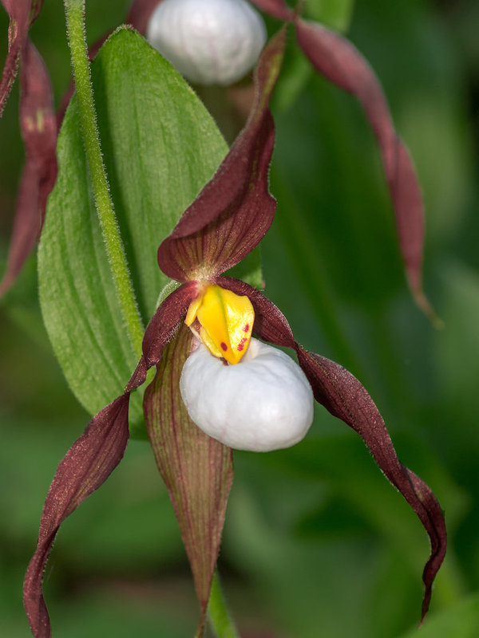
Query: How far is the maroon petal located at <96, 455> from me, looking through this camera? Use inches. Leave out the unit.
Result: 6.6
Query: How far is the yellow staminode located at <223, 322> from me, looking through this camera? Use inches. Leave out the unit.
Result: 6.8
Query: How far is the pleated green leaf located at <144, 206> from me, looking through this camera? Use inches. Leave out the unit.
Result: 7.4
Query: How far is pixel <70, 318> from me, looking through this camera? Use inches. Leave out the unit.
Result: 7.4
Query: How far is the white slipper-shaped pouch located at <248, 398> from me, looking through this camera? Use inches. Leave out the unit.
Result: 6.3
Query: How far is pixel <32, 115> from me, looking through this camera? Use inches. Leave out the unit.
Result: 5.9
